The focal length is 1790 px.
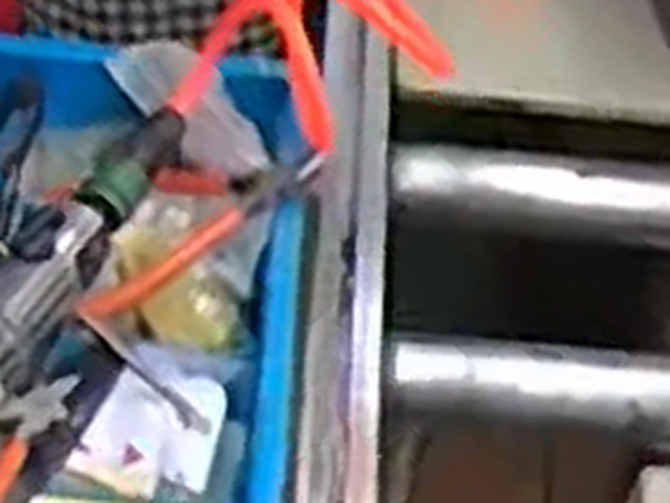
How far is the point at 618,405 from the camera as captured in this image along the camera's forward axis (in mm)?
970

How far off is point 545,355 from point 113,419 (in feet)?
0.89

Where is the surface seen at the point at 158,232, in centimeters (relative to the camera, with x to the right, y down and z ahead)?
(-8.3, -0.9, 84.4)

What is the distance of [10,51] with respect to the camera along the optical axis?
915 millimetres

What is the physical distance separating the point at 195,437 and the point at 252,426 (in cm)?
2.9

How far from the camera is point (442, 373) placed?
0.96 m

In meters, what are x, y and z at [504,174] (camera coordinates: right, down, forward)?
(0.098, -0.044, 1.064)

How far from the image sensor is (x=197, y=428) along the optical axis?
2.637ft

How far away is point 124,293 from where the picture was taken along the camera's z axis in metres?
0.83

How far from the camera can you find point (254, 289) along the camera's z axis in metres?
0.85

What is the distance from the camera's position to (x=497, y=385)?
95.9cm

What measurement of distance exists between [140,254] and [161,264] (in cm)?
2.0

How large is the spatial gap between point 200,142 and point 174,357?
11.7cm

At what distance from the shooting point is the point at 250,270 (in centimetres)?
85.1

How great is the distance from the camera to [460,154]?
107.1cm

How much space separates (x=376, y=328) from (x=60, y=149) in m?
0.19

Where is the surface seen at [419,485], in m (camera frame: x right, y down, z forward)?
(0.058, 0.162, 1.233)
